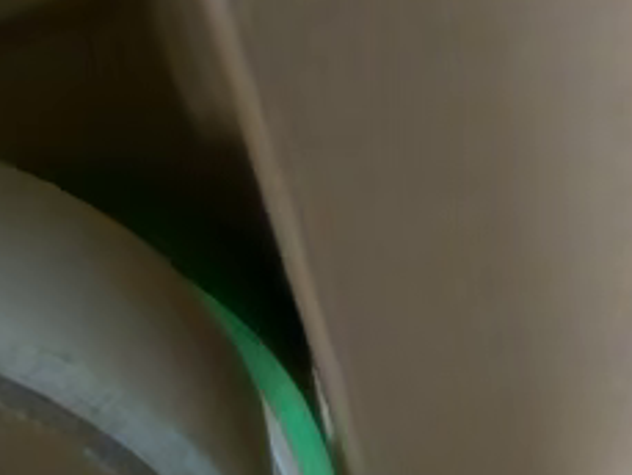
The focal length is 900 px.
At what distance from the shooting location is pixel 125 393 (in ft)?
0.215

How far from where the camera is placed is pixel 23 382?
6.2 centimetres

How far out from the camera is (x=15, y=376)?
6.2 centimetres

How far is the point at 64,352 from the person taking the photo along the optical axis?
0.207 feet

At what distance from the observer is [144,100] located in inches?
6.08

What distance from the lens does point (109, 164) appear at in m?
0.156

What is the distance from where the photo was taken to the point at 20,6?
0.490 feet

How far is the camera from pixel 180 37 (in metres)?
0.153
